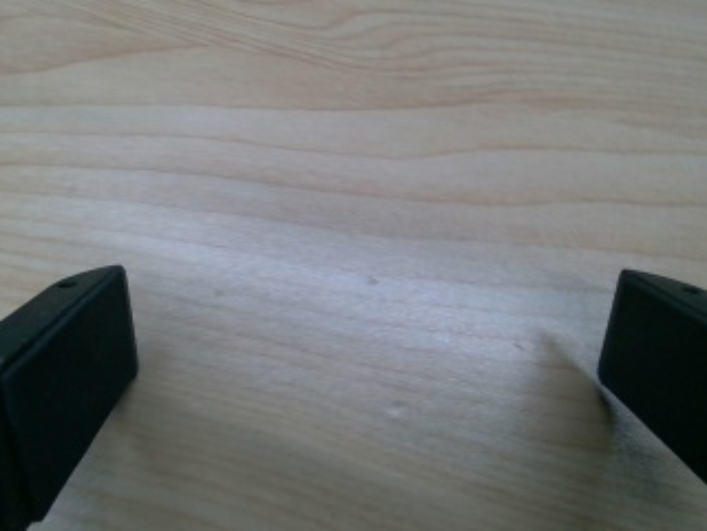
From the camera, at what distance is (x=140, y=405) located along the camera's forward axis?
93 millimetres

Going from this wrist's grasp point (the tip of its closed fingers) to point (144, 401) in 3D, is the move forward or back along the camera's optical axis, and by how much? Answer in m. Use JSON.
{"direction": "back", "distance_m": 0.019}

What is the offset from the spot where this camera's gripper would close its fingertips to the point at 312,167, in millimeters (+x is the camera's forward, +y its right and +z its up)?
(7, -12, 31)

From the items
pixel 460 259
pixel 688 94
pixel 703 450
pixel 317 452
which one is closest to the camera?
pixel 703 450

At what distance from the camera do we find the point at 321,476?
91mm

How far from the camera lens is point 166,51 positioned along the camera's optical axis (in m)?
0.13

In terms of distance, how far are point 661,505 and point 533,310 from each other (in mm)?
43

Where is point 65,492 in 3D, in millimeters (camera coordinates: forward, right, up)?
(85, -53, -42)

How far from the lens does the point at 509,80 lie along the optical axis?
0.14 metres

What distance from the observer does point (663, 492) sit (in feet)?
0.31

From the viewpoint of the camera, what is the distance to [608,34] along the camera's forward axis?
0.15 meters

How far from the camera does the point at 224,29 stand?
138 mm

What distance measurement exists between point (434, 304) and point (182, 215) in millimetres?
61

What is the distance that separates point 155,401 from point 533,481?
2.96 inches

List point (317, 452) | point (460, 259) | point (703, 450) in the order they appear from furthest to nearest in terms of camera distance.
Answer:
1. point (460, 259)
2. point (317, 452)
3. point (703, 450)

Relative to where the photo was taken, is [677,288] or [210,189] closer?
[677,288]

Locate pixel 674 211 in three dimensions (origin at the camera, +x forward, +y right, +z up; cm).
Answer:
(12.4, 8.0, 1.3)

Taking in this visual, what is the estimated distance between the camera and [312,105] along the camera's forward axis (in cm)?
12.8

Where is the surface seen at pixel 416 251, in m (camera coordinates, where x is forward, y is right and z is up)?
(0.112, 0.014, 0.003)

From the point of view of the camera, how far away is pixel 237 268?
0.11m

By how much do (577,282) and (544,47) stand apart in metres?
0.07

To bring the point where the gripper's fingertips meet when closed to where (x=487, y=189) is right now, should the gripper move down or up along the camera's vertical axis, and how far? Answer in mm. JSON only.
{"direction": "up", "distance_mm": 25}

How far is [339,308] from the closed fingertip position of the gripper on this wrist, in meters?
0.01

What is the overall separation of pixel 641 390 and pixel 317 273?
0.210 ft

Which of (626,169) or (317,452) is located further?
(626,169)

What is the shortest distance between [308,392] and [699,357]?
0.214ft

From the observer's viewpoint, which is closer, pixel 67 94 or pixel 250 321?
pixel 250 321
